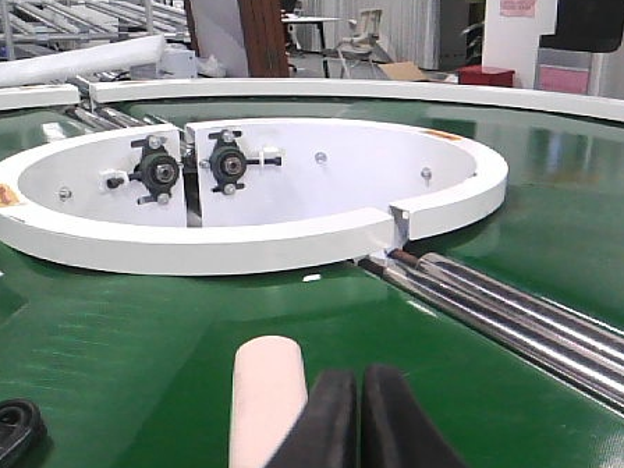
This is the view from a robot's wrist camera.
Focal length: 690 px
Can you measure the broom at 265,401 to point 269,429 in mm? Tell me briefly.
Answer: Somewhere around 23 mm.
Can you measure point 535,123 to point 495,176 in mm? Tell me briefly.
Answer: Somewhere around 618 mm.
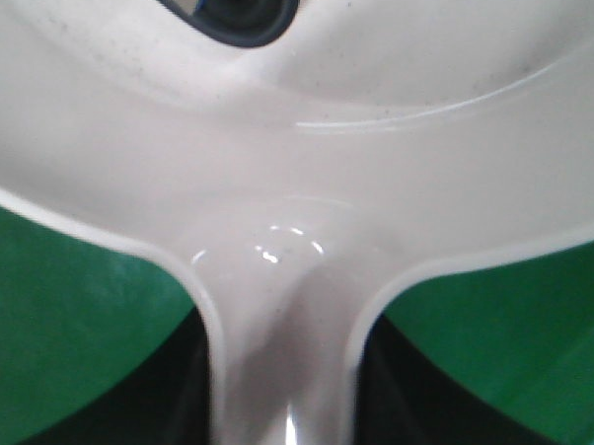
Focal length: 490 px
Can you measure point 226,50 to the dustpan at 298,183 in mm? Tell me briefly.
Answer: Somewhere around 44 mm.
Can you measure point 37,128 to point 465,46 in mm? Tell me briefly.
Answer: Somewhere around 115 mm.
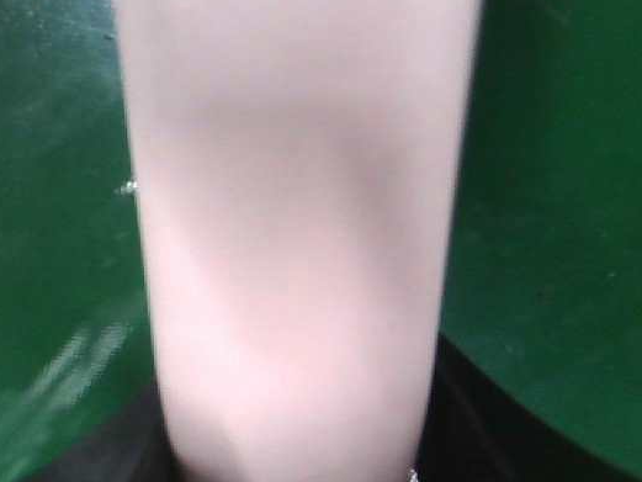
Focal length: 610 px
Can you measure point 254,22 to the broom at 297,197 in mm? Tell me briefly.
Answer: Somewhere around 21 mm.
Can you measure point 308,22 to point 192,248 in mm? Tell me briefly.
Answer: Somewhere around 32 mm.
